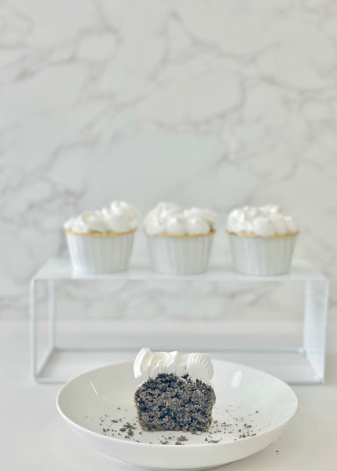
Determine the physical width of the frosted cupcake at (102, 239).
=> about 6.8 cm
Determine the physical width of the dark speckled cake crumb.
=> about 6.3 cm
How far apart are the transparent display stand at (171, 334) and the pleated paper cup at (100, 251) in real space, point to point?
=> about 17.2 cm
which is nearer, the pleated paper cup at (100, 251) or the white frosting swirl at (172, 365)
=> the white frosting swirl
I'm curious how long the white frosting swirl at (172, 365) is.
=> about 6.4 cm
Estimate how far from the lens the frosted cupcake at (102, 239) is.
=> about 89.7 cm
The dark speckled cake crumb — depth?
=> about 76.1 cm
